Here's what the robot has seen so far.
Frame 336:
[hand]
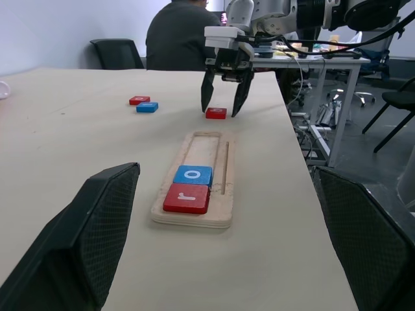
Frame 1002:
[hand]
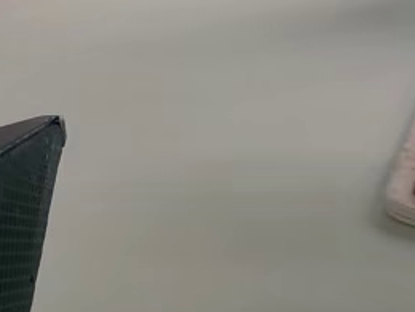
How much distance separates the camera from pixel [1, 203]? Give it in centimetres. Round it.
around 8cm
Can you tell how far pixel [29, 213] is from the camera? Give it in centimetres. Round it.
around 9cm
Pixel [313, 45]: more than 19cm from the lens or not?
yes
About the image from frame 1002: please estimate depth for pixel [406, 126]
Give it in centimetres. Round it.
around 26cm
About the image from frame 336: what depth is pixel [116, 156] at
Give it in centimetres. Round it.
around 29cm
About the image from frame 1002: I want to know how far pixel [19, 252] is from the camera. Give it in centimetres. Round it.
around 8cm
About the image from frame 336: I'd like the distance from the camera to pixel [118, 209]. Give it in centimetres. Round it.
around 8cm
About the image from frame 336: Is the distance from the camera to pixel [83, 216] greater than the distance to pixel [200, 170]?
no
